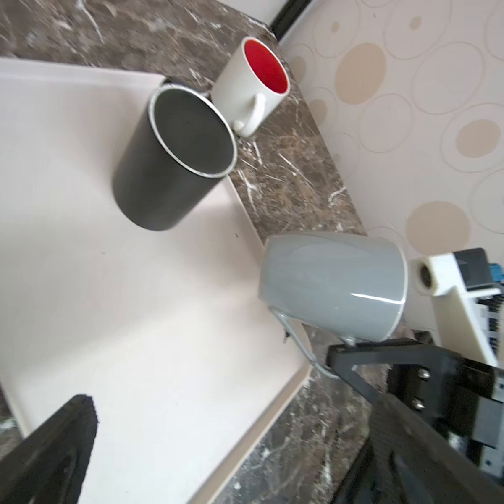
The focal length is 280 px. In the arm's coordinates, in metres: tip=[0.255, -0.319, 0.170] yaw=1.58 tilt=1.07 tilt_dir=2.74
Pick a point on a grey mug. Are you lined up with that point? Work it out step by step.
Grey mug: pixel (334, 284)
Where the gripper would land if lowered straight down: (102, 413)
Offset right in the image ≈ 0.113 m
Offset up in the image ≈ 0.077 m
Image right, in the arm's axes = (cos(yaw), sin(yaw)) = (cos(1.58), sin(1.58)) = (-0.009, 1.000)
Image up, in the arm's axes = (-sin(yaw), cos(yaw)) = (-1.000, -0.009)
Move = offset right × image right + offset up × image up = 0.113 × (-0.009, 1.000) + 0.077 × (-1.000, -0.009) = (-0.078, 0.112) m
Target = tip + move = (0.255, -0.319) + (-0.078, 0.112) = (0.177, -0.207) m
Length of the move = √((-0.078)² + 0.112²) = 0.136 m
Lined up (within 0.02 m)? 0.136 ≥ 0.02, so no
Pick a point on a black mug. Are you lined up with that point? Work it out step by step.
Black mug: pixel (173, 161)
Where the gripper would land if lowered straight down: (102, 413)
Offset right in the image ≈ -0.006 m (as if seen from straight overhead; perspective puts the point's pixel right of the landing spot)
Offset up in the image ≈ 0.148 m
Image right, in the arm's axes = (cos(yaw), sin(yaw)) = (cos(1.58), sin(1.58)) = (-0.009, 1.000)
Image up, in the arm's axes = (-sin(yaw), cos(yaw)) = (-1.000, -0.009)
Move = offset right × image right + offset up × image up = -0.006 × (-0.009, 1.000) + 0.148 × (-1.000, -0.009) = (-0.148, -0.007) m
Target = tip + move = (0.255, -0.319) + (-0.148, -0.007) = (0.107, -0.326) m
Length of the move = √((-0.148)² + (-0.007)²) = 0.148 m
Lined up (within 0.02 m)? 0.148 ≥ 0.02, so no
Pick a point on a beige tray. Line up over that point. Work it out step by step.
Beige tray: pixel (29, 227)
Where the gripper would land if lowered straight down: (102, 413)
Offset right in the image ≈ -0.078 m
Offset up in the image ≈ 0.120 m
Image right, in the arm's axes = (cos(yaw), sin(yaw)) = (cos(1.58), sin(1.58)) = (-0.009, 1.000)
Image up, in the arm's axes = (-sin(yaw), cos(yaw)) = (-1.000, -0.009)
Move = offset right × image right + offset up × image up = -0.078 × (-0.009, 1.000) + 0.120 × (-1.000, -0.009) = (-0.119, -0.079) m
Target = tip + move = (0.255, -0.319) + (-0.119, -0.079) = (0.136, -0.398) m
Length of the move = √((-0.119)² + (-0.079)²) = 0.143 m
Already lined up (within 0.02 m)? 0.143 ≥ 0.02, so no
